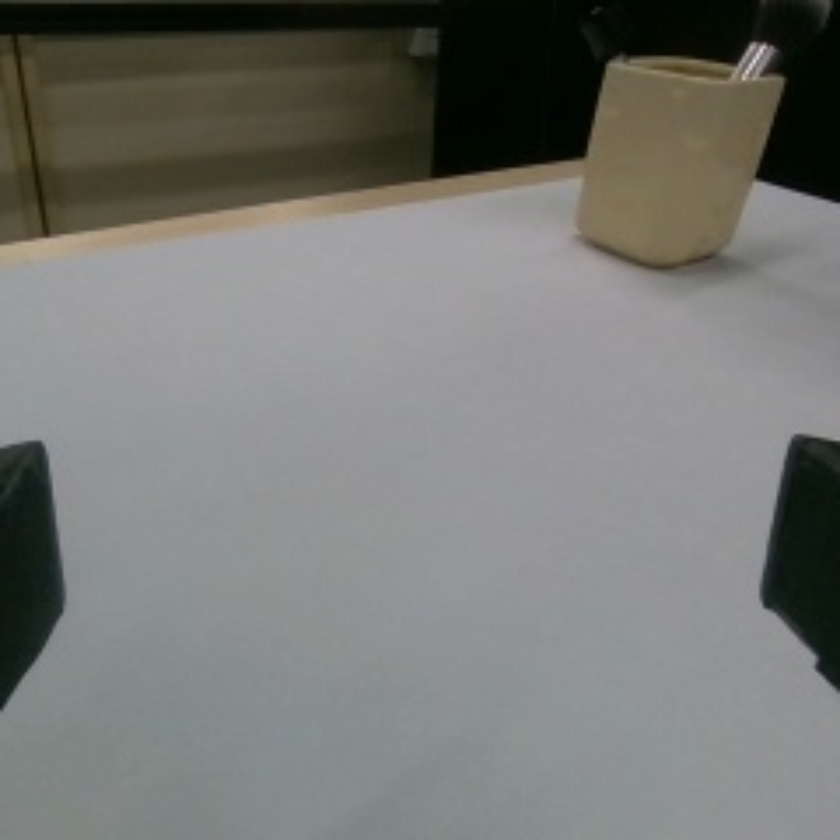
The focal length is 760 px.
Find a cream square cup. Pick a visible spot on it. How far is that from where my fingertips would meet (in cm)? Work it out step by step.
Where the fingertips would meet: at (401, 471), depth ≈ 11.4 cm
Cream square cup: at (670, 159), depth ≈ 42.9 cm
Ahead = object depth - fingertip depth = 42.9 - 11.4 = 31.5 cm
Right of the fingertips ≈ 17.9 cm
Down from the fingertips ≈ -15.6 cm
Straight-line distance = sqrt(ahead^2 + right^2 + down^2) = sqrt(31.5^2 + 17.9^2 + (-15.6)^2) = 39.4 cm
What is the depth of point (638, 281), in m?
0.45
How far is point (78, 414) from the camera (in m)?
0.30
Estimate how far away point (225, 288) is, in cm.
41.0
